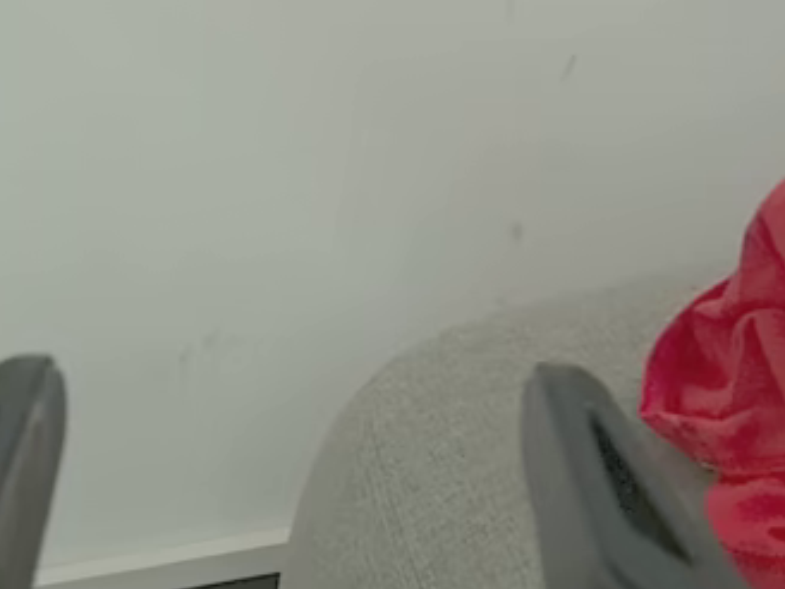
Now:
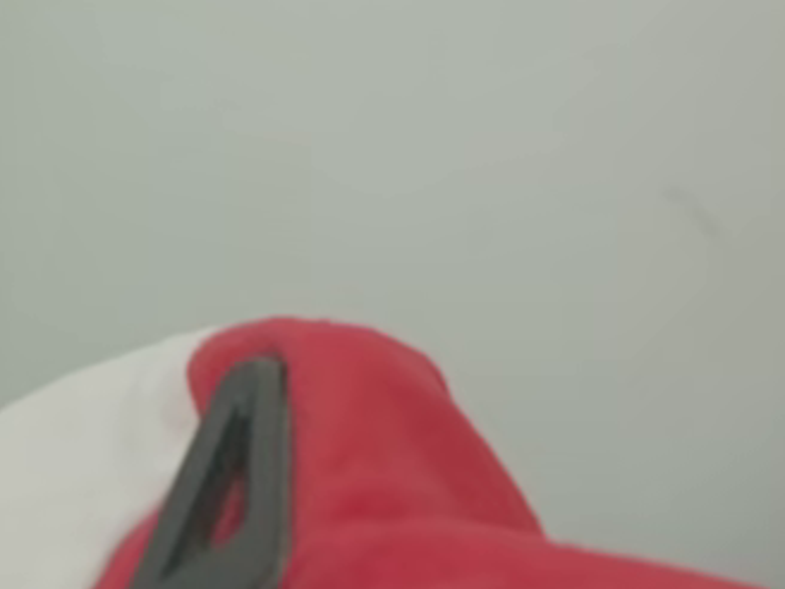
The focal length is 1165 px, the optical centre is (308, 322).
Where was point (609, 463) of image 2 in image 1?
[225, 241]
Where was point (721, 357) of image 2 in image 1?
[314, 101]
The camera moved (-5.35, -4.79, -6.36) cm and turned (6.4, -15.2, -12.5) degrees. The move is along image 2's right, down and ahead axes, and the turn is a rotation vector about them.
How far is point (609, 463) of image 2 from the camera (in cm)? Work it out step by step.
Same point in image 1: (225, 241)
Lens distortion: small
Without the rotation = (225, 241) rotated by (-6.4, 15.2, 12.5) degrees = (540, 389)
Parallax in y = 389 − 463 = -74 px
Pixels from centre = 389 − 322 = 67 px
Depth = (focal length × move down − pixels from centre × move ahead) ÷ parallax = (1165 × (-4.79) − 67 × (-6.36)) ÷ (-74) = (-5580.35 − (-426.12)) ÷ (-74) = -5154.23 ÷ (-74) = 69.7 cm
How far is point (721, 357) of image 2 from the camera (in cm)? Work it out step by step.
Same point in image 1: (314, 101)
Lens distortion: small
Without the rotation = (314, 101) rotated by (-6.4, 15.2, 12.5) degrees = (662, 268)
Parallax in y = 268 − 357 = -89 px
Pixels from centre = 268 − 322 = -54 px
Depth = (focal length × move down − pixels from centre × move ahead) ÷ parallax = (1165 × (-4.79) − (-54) × (-6.36)) ÷ (-89) = (-5580.35 − 343.44) ÷ (-89) = -5923.79 ÷ (-89) = 66.6 cm
